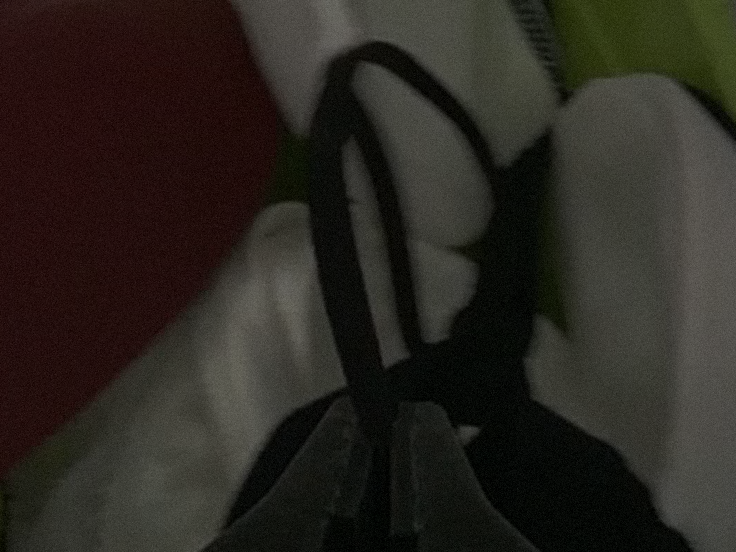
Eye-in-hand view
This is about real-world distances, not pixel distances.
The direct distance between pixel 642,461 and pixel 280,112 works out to 9.5 centimeters.
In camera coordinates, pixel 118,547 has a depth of 20.4 centimeters.
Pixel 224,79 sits 22.9 centimeters from the camera.
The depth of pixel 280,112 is 22.8 centimeters.
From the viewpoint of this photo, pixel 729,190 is 19.6 centimeters away.
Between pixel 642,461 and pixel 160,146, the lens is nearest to pixel 642,461.
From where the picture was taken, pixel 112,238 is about 20.7 centimeters away.
